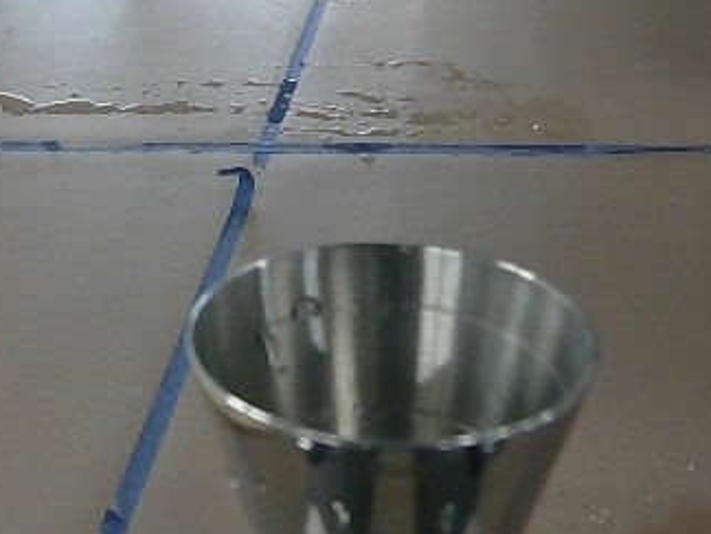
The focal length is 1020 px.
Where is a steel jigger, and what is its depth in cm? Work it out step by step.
Pixel: (356, 488)
Edge pixels: (227, 453), (556, 453)
Apparent span = 556 - 227 = 329 px
True span ~ 6.0 cm
Depth = focal length * true span / apparent span = 1020 * 6.0 / 329 = 18.6 cm
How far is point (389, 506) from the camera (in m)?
0.17
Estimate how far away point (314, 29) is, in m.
0.75
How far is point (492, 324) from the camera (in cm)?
21.6
